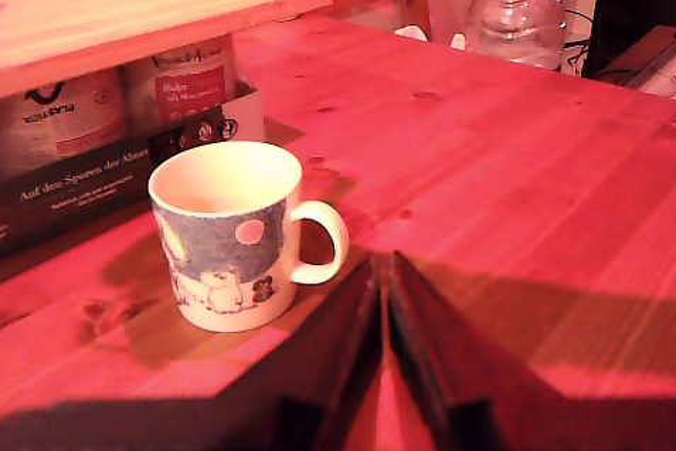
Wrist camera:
Query: Would a 20 centimetres slot accommodate the mug at (243, 246) widthwise? (Y/N)
Result: Y.
Query: What's the depth of the bottle at (516, 26) in this frame? [cm] Roughly is fine. Spell it out.
Result: One hundred five centimetres.
Query: depth from camera for the mug at (243, 246)
[cm] Roughly is fine. Spell it out.
Result: Thirty-four centimetres.
